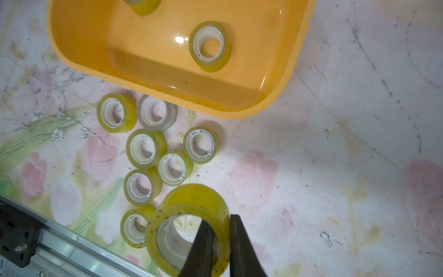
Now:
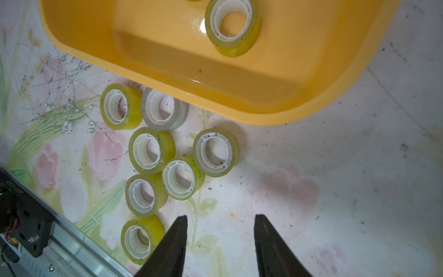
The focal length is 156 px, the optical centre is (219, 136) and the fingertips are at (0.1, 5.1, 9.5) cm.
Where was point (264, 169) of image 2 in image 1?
[239, 155]
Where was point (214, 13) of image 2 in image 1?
[196, 40]
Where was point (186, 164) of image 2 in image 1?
[177, 156]
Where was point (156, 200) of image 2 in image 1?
[153, 189]
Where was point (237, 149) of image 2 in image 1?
[217, 141]
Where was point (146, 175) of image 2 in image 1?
[143, 169]
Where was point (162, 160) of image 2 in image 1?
[157, 155]
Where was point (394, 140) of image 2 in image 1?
[321, 127]
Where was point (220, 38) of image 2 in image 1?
[201, 59]
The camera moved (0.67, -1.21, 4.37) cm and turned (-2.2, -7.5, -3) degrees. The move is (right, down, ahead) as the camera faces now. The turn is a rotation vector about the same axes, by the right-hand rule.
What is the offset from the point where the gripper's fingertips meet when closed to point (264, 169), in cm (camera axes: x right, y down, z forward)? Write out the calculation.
Match in image 1: (239, 155)
Lens distortion: small
Without the rotation = (239, 155) rotated by (2.2, 7.5, 3) degrees = (259, 151)
Parallax in y = 151 - 169 = -18 px
Pixels from centre = 151 - 136 = 15 px
Depth = (focal length * move down - pixels from centre * move ahead) / parallax = (156 * (-1.21) - 15 * 4.37) / (-18) = (-188.76 - 65.55) / (-18) = -254.31 / (-18) = 14.1 cm
Right of the camera ≈ 4.2 cm
Down from the camera ≈ 2.8 cm
From the fingertips = (right, down, depth) - fingertips = (4.2, 2.8, 14.1) - (0.1, 5.1, 9.5) = (4.1, -2.3, 4.6) cm
Between the fingers? no
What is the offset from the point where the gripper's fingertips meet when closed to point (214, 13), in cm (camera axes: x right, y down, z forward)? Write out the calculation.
Match in image 1: (196, 40)
Lens distortion: small
Without the rotation = (196, 40) rotated by (2.2, 7.5, 3) degrees = (222, 32)
Parallax in y = 32 - 13 = 19 px
Pixels from centre = 32 - 136 = -104 px
Depth = (focal length * move down - pixels from centre * move ahead) / parallax = (156 * (-1.21) - (-104) * 4.37) / 19 = (-188.76 - (-454.48)) / 19 = 265.72 / 19 = 14.0 cm
Right of the camera ≈ -0.4 cm
Down from the camera ≈ -10.4 cm
From the fingertips = (right, down, depth) - fingertips = (-0.4, -10.4, 14.0) - (0.1, 5.1, 9.5) = (-0.5, -15.5, 4.5) cm
Between the fingers? no
